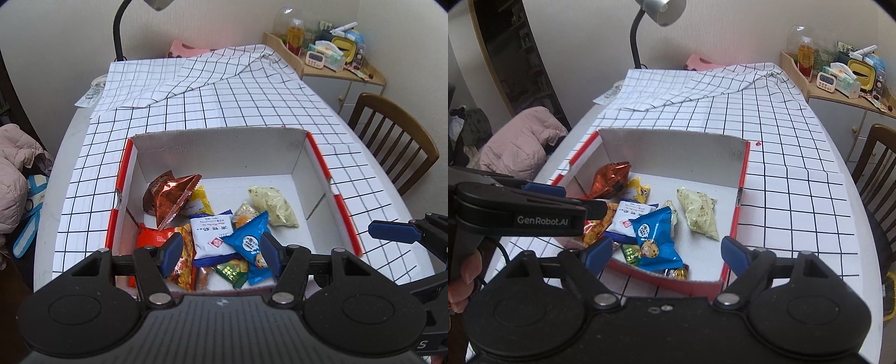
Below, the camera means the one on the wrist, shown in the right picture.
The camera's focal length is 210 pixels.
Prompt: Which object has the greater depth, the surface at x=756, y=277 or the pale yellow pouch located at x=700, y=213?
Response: the pale yellow pouch located at x=700, y=213

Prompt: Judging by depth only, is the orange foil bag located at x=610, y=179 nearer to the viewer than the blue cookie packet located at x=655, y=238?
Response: no

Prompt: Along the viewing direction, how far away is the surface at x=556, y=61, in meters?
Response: 0.887 meters

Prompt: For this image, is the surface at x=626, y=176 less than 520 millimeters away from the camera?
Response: yes

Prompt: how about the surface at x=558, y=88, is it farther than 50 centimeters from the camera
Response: yes

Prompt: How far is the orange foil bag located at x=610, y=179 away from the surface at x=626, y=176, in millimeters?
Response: 28 millimeters

